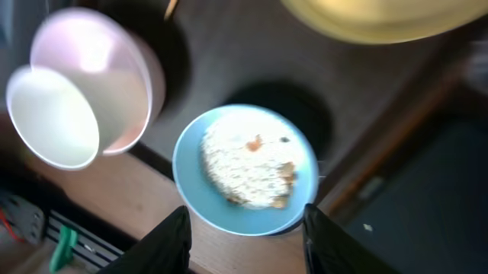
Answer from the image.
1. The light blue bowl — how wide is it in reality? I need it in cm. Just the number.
12.2
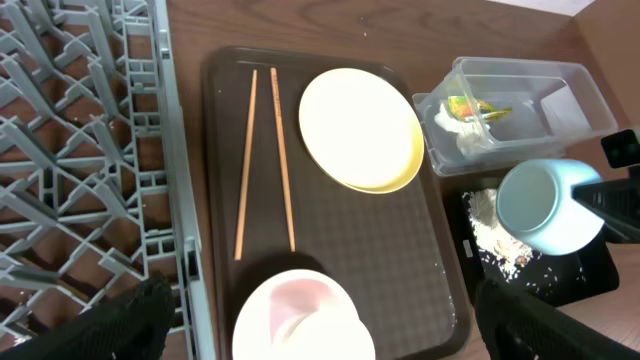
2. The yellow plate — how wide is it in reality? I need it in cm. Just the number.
18.7
